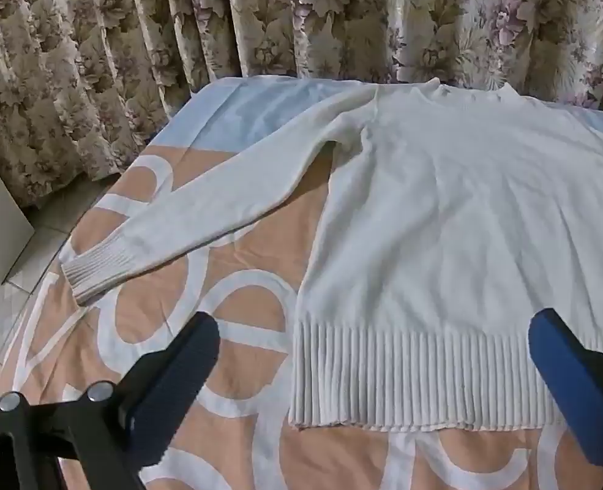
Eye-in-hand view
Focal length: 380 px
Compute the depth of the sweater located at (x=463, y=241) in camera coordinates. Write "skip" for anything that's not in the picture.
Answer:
35.2 cm
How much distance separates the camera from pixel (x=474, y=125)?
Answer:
48.0 cm
